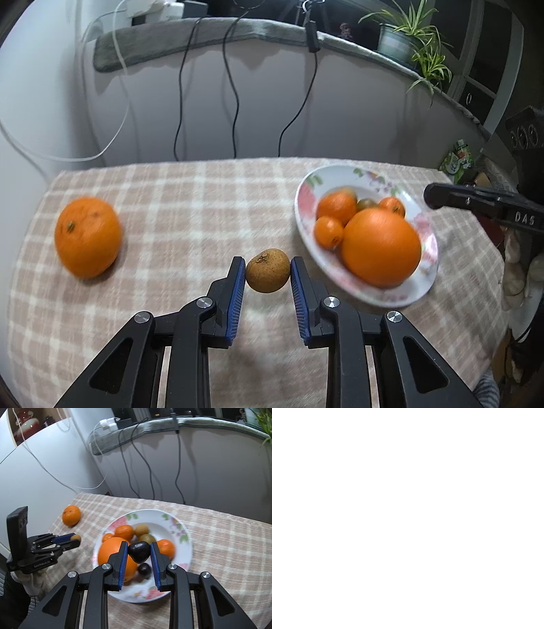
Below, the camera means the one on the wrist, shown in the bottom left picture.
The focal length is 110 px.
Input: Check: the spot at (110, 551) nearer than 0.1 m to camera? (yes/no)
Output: no
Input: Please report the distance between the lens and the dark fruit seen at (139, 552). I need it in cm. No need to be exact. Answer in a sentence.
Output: Seen from the camera, the dark fruit seen at (139, 552) lies at a depth of 11 cm.
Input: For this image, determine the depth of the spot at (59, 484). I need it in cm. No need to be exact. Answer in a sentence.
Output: The z-distance from the camera to the spot at (59, 484) is 41 cm.
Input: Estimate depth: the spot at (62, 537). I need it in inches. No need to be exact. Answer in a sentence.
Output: The depth of the spot at (62, 537) is 8 in.
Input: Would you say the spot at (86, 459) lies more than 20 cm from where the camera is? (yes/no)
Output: yes
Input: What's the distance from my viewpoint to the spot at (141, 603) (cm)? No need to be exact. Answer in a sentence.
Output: Along the camera's viewing axis, the spot at (141, 603) is 15 cm out.
